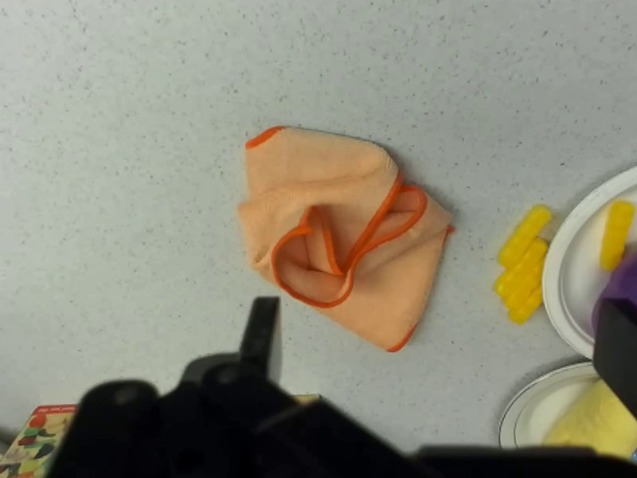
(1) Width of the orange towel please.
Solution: 166 mm.
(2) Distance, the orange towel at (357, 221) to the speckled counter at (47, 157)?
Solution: 240 mm.
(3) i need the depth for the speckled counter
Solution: 442 mm.
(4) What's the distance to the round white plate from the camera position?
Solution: 444 mm.
